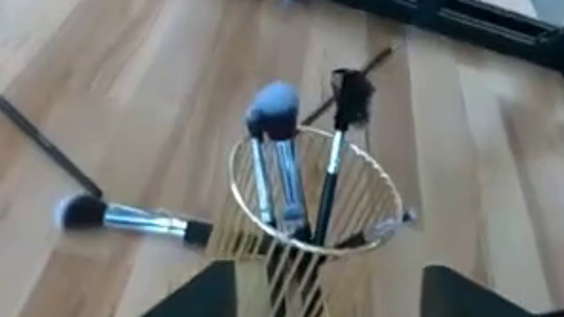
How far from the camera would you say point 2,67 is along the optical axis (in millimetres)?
433

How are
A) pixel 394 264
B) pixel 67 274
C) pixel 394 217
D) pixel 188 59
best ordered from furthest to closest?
1. pixel 188 59
2. pixel 394 264
3. pixel 67 274
4. pixel 394 217

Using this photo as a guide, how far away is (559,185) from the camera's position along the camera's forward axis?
506mm

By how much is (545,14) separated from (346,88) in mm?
538

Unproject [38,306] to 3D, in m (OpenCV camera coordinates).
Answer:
(-0.121, 0.074, 0.303)

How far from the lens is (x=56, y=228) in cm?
34.2

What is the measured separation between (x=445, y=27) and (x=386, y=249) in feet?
1.133

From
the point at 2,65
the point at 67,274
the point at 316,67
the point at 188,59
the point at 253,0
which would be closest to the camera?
the point at 67,274

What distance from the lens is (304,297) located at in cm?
27.0

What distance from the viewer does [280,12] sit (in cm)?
60.4

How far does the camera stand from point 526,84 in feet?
2.065

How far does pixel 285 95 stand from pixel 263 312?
0.348 feet

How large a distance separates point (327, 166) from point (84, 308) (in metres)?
0.143

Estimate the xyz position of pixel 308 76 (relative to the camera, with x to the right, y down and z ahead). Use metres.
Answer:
(0.023, -0.069, 0.529)

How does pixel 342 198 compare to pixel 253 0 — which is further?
pixel 253 0

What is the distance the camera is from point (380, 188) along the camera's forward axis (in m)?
0.287

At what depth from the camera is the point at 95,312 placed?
310 millimetres

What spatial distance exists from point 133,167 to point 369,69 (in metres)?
0.262

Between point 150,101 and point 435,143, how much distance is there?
23.0 cm

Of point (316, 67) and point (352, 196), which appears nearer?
point (352, 196)

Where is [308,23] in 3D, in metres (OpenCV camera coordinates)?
(0.026, -0.129, 0.600)

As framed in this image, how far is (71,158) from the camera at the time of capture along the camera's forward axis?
1.262 ft

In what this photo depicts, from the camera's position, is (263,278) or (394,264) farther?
(394,264)
